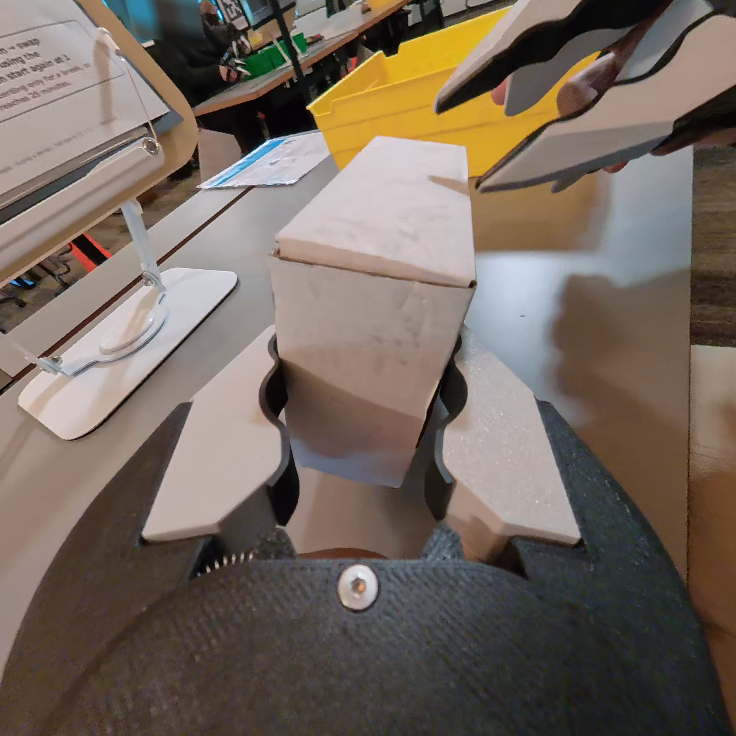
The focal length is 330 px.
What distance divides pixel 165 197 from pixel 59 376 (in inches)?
169.63

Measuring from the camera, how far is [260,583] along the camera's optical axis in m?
0.051

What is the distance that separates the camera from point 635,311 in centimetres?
20.3

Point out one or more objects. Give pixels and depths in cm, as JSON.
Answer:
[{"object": "paper sheet", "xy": [267, 160], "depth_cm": 65.6}, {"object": "instruction sheet", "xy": [52, 135], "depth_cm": 22.7}, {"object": "closed white mailer box", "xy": [366, 307], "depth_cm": 9.0}, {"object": "yellow bin", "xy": [396, 104], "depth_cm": 32.9}, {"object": "grey table", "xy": [526, 307], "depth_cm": 23.0}]

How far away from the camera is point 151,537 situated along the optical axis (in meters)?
0.061

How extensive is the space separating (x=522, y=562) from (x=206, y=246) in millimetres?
531

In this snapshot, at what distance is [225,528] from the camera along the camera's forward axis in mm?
63

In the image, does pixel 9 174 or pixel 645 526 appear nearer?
pixel 645 526

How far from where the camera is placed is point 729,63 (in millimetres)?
112

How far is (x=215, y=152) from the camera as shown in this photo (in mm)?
2325

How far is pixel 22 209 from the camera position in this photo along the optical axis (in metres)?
0.215

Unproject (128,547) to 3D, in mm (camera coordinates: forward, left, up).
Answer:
(59, 42, -31)

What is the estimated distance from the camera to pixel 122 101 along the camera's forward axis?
0.257 metres

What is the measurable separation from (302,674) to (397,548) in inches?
5.07

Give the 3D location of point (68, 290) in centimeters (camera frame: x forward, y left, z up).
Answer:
(52.3, 48.0, 12.5)

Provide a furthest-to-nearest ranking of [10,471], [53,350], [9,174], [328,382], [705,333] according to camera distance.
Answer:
1. [705,333]
2. [53,350]
3. [10,471]
4. [9,174]
5. [328,382]

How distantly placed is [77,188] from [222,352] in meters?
0.150

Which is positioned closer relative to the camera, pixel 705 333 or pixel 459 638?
pixel 459 638
